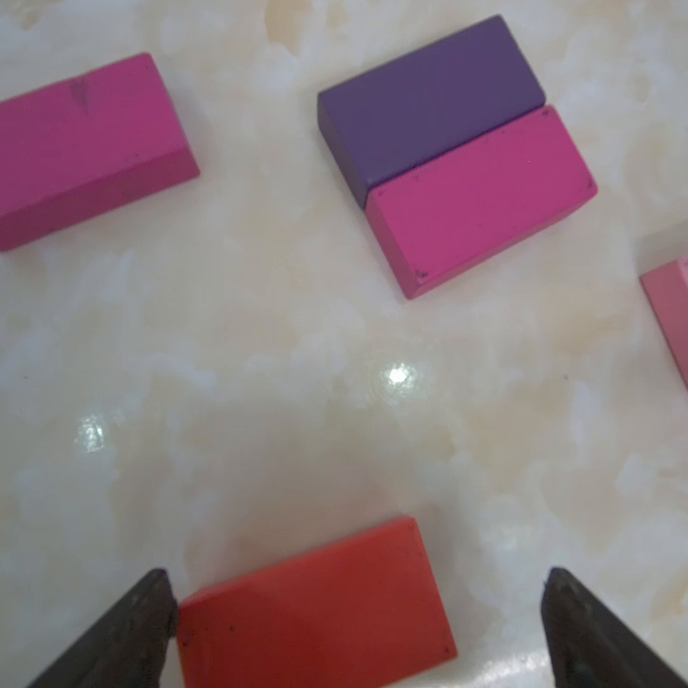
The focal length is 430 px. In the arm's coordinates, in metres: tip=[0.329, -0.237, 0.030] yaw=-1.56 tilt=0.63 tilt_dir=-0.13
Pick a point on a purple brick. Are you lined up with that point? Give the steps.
Purple brick: pixel (424, 104)
Going straight down, the gripper lands at: (361, 595)
Error right in the image ≈ 0.018 m
Error up in the image ≈ 0.117 m
Image right, in the arm's axes = (cos(yaw), sin(yaw)) = (cos(-1.56), sin(-1.56)) = (0.011, -1.000)
Image up, in the arm's axes = (-sin(yaw), cos(yaw)) = (1.000, 0.011)
Move = error right × image right + error up × image up = 0.018 × (0.011, -1.000) + 0.117 × (1.000, 0.011) = (0.117, -0.017) m
New position = tip + move = (0.329, -0.237) + (0.117, -0.017) = (0.446, -0.254) m
Length of the move = √(0.117² + (-0.017)²) = 0.118 m
Lined up (within 0.02 m)? 0.118 ≥ 0.02, so no
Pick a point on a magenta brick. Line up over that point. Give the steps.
Magenta brick: pixel (80, 146)
Going straight down, the gripper lands at: (361, 595)
Error right in the image ≈ -0.071 m
Error up in the image ≈ 0.101 m
Image right, in the arm's axes = (cos(yaw), sin(yaw)) = (cos(-1.56), sin(-1.56)) = (0.011, -1.000)
Image up, in the arm's axes = (-sin(yaw), cos(yaw)) = (1.000, 0.011)
Move = error right × image right + error up × image up = -0.071 × (0.011, -1.000) + 0.101 × (1.000, 0.011) = (0.100, 0.072) m
New position = tip + move = (0.329, -0.237) + (0.100, 0.072) = (0.429, -0.165) m
Length of the move = √(0.100² + 0.072²) = 0.123 m
Lined up before the move (within 0.02 m)? 0.123 ≥ 0.02, so no
